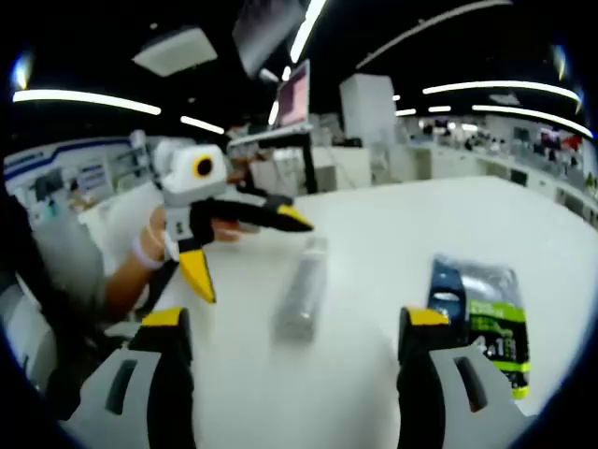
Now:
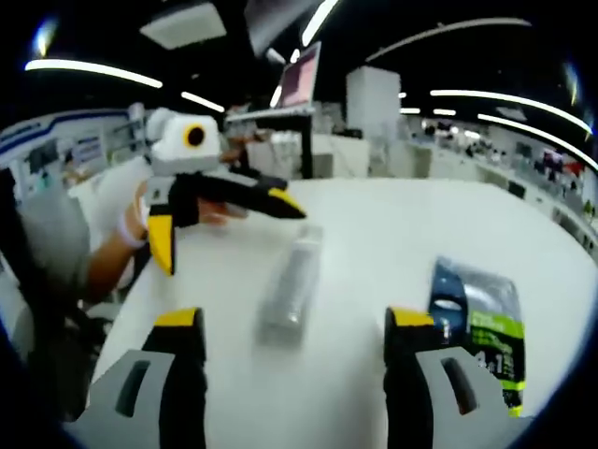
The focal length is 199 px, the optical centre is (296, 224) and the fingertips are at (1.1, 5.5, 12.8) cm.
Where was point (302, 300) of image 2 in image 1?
[312, 304]
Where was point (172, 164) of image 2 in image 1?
[185, 194]
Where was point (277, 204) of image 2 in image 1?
[286, 220]
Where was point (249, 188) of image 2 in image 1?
[258, 208]
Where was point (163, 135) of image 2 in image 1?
[172, 167]
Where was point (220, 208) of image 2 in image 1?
[232, 225]
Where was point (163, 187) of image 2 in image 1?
[184, 219]
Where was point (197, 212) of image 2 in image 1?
[212, 232]
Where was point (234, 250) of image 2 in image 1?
[248, 264]
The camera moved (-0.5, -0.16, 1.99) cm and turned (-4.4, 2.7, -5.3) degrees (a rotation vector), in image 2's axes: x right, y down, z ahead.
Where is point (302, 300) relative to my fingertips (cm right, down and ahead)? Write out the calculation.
In image 1: (312, 304)
Lens distortion: too large to triangulate
Depth by eye ≈ 13.2 cm
Right of the camera ≈ 0.5 cm
Down from the camera ≈ 5.4 cm
Offset = (right, down, depth) - fingertips = (0.5, 5.4, 13.2) - (1.1, 5.5, 12.8) = (-0.6, -0.1, 0.4) cm
Between the fingers? yes
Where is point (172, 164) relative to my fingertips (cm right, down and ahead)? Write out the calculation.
In image 1: (185, 194)
Lens distortion: too large to triangulate
Depth by eye ≈ 17.1 cm
Right of the camera ≈ -12.9 cm
Down from the camera ≈ -6.2 cm
Offset = (right, down, depth) - fingertips = (-12.9, -6.2, 17.1) - (1.1, 5.5, 12.8) = (-14.0, -11.7, 4.3) cm
Between the fingers? no
